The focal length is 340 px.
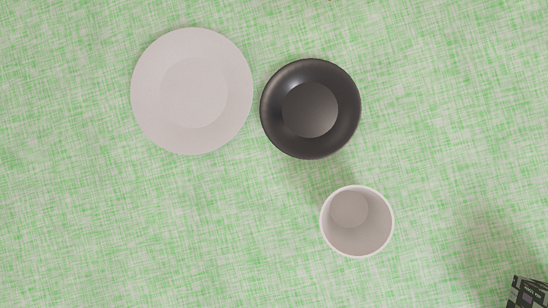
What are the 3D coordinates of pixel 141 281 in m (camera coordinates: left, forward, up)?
(0.218, 0.567, -0.210)

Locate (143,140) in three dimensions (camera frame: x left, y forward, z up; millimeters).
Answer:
(215, 567, 22)

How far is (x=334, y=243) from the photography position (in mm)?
440

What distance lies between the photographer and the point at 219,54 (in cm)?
54.1

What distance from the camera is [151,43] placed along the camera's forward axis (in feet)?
1.857

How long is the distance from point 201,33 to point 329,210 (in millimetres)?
340

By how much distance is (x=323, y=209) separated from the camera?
1.412ft

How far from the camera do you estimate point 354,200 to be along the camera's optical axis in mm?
522

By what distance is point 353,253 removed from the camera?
43.2 cm

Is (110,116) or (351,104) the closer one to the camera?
(351,104)

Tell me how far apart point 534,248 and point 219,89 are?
20.55 inches

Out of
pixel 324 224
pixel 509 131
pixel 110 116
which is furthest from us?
pixel 110 116

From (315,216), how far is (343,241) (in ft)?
0.256

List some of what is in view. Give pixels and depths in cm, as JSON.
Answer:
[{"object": "plate", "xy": [310, 109], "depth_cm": 53.0}, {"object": "cup", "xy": [356, 221], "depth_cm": 52.1}]

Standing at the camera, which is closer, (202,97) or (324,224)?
(324,224)

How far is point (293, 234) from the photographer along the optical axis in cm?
53.7

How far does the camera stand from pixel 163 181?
0.563 m

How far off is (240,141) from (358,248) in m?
0.238
